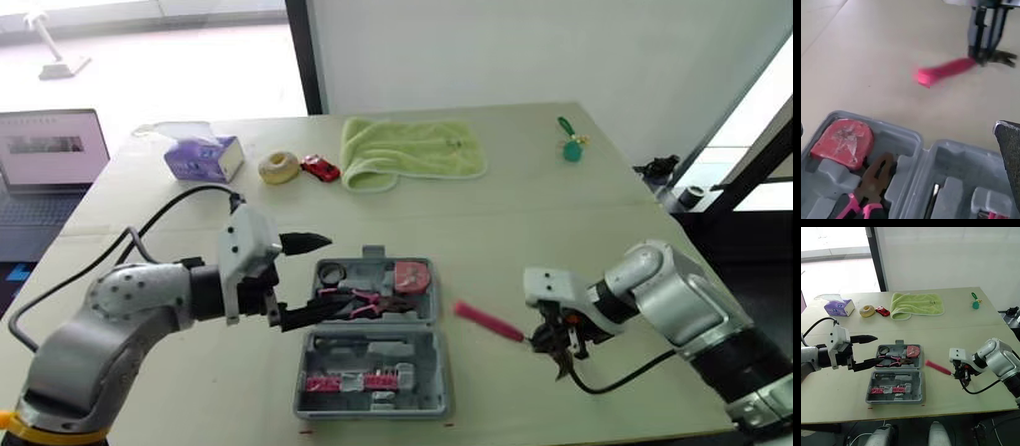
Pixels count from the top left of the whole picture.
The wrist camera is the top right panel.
What's the red tape measure at 843,141's width?
The red tape measure at 843,141: about 2.3 inches.

